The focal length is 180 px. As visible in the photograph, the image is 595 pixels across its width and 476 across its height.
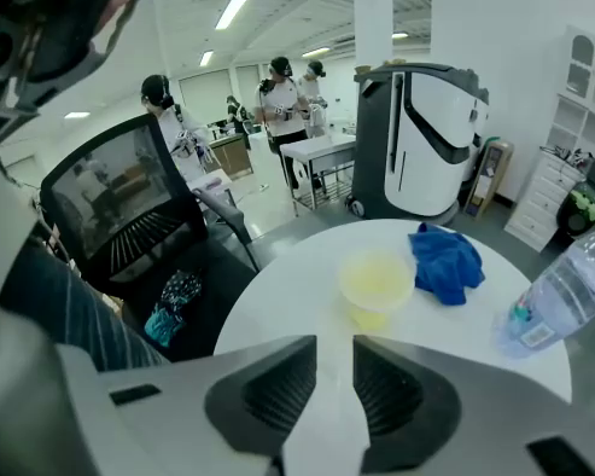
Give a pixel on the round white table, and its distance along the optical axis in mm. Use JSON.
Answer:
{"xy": [304, 302], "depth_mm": 234}

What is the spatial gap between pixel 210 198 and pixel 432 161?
990mm

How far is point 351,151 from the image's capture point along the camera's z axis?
1.43 m

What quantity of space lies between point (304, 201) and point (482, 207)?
1.67m

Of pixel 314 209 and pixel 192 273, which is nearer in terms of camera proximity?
pixel 192 273

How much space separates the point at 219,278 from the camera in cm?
57.5

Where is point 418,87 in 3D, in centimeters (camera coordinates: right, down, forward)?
(52.2, -72.3, 58.7)

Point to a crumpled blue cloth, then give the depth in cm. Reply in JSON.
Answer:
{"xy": [448, 263], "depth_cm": 17.9}

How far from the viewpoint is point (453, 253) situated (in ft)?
0.60

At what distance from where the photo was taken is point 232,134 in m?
2.83

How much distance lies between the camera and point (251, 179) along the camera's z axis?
2.97 m

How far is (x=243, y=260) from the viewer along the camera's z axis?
1.32m

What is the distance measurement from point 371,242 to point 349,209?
1192mm

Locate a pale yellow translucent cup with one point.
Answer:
(375,283)

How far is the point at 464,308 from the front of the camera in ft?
0.54

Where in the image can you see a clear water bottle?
(569, 290)

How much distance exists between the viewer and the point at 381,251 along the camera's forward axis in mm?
176

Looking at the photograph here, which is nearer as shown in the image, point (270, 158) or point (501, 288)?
point (501, 288)

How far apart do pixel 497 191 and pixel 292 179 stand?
240.3cm

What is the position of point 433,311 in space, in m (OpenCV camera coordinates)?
(0.168, 0.093, 0.177)

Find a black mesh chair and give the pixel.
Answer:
[123,218]
